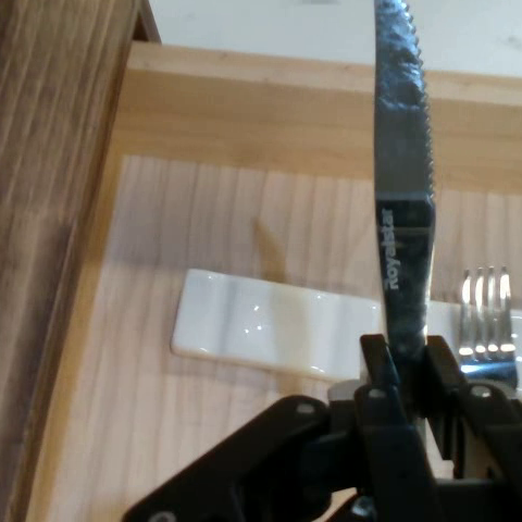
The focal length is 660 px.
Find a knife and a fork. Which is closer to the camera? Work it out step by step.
Knife: at (405, 203), depth ~ 15.9 cm
Fork: at (486, 347), depth ~ 32.9 cm
Comparison: 15.9 < 32.9
Closer to the camera: knife
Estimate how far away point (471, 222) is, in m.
0.371
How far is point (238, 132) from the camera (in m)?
0.351
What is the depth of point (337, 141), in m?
0.348
